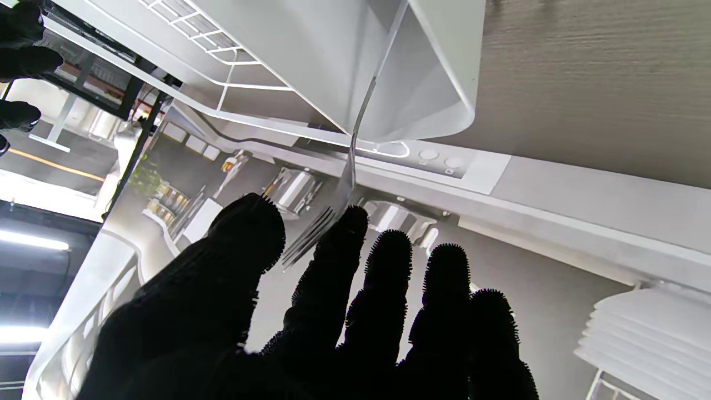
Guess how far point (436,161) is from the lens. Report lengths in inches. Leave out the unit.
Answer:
16.0
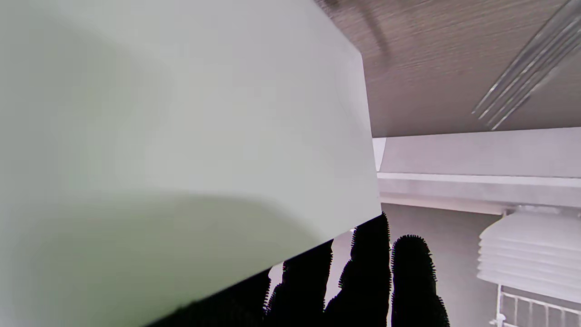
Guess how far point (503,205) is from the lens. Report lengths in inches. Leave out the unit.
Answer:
10.6
